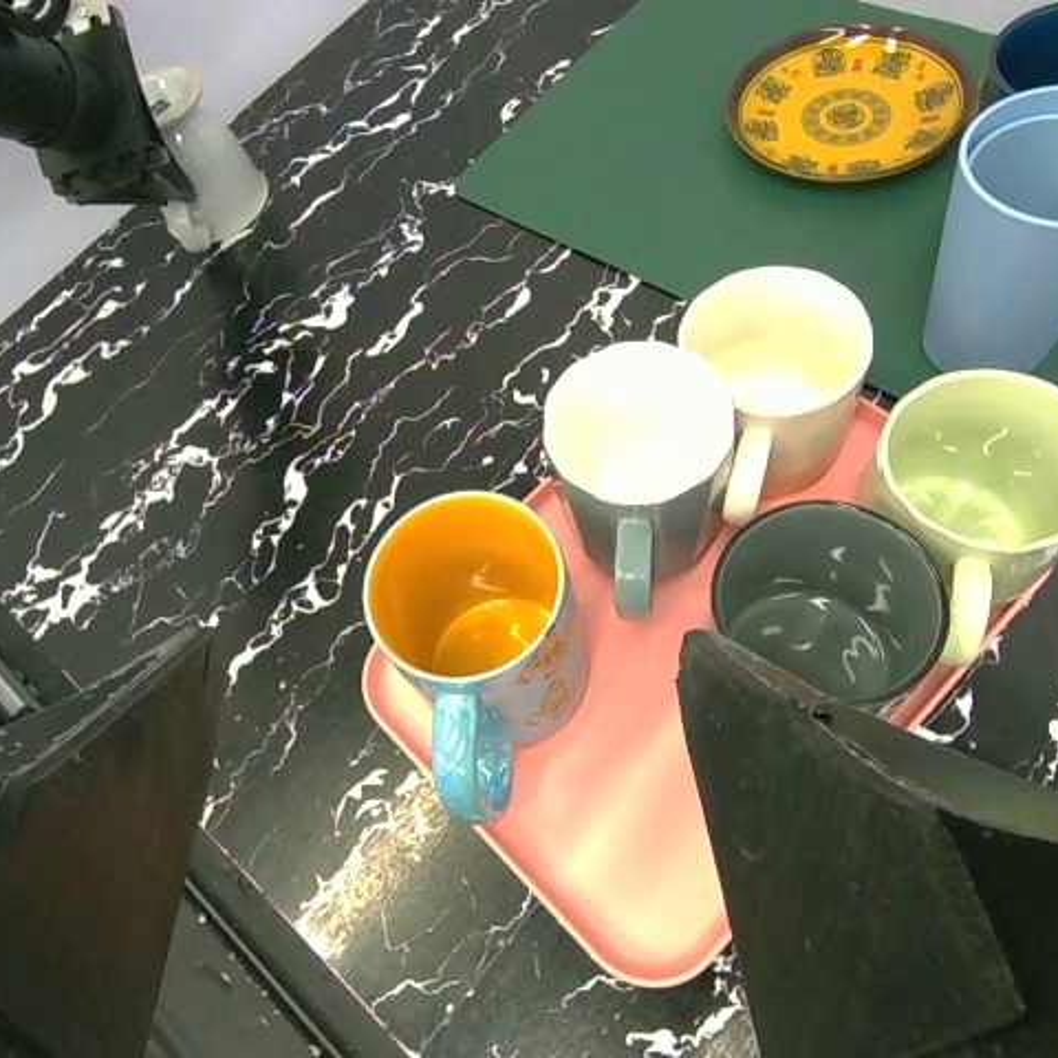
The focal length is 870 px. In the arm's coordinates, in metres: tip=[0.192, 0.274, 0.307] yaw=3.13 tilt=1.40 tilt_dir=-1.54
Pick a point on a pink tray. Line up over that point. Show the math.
Pink tray: at (605, 836)
Spot straight below the gripper: (608, 889)
Error right in the picture ≈ 0.001 m
Error up in the picture ≈ 0.024 m
Picture right, in the arm's axes = (cos(yaw), sin(yaw)) = (cos(3.13), sin(3.13)) = (-1.000, 0.012)
Picture up, in the arm's axes = (-sin(yaw), cos(yaw)) = (-0.012, -1.000)
Move = error right × picture right + error up × picture up = 0.001 × (-1.000, 0.012) + 0.024 × (-0.012, -1.000) = (-0.001, -0.024) m
Target = tip + move = (0.192, 0.274) + (-0.001, -0.024) = (0.191, 0.250) m
Distance to move = √((-0.001)² + (-0.024)²) = 0.024 m
Already lined up (within 0.02 m)? 0.024 ≥ 0.02, so no
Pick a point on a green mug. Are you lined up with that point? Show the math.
Green mug: at (995, 463)
Spot straight below the gripper: (608, 889)
Error right in the picture ≈ 0.199 m
Error up in the picture ≈ 0.171 m
Picture right, in the arm's axes = (cos(yaw), sin(yaw)) = (cos(3.13), sin(3.13)) = (-1.000, 0.012)
Picture up, in the arm's axes = (-sin(yaw), cos(yaw)) = (-0.012, -1.000)
Move = error right × picture right + error up × picture up = 0.199 × (-1.000, 0.012) + 0.171 × (-0.012, -1.000) = (-0.201, -0.169) m
Target = tip + move = (0.192, 0.274) + (-0.201, -0.169) = (-0.009, 0.105) m
Distance to move = √((-0.201)² + (-0.169)²) = 0.263 m
Lined up (within 0.02 m)? 0.263 ≥ 0.02, so no
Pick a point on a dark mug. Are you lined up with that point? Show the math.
Dark mug: at (825, 585)
Spot straight below the gripper: (608, 889)
Error right in the picture ≈ 0.116 m
Error up in the picture ≈ 0.124 m
Picture right, in the arm's axes = (cos(yaw), sin(yaw)) = (cos(3.13), sin(3.13)) = (-1.000, 0.012)
Picture up, in the arm's axes = (-sin(yaw), cos(yaw)) = (-0.012, -1.000)
Move = error right × picture right + error up × picture up = 0.116 × (-1.000, 0.012) + 0.124 × (-0.012, -1.000) = (-0.117, -0.123) m
Target = tip + move = (0.192, 0.274) + (-0.117, -0.123) = (0.075, 0.151) m
Distance to move = √((-0.117)² + (-0.123)²) = 0.170 m
Lined up (within 0.02 m)? 0.170 ≥ 0.02, so no
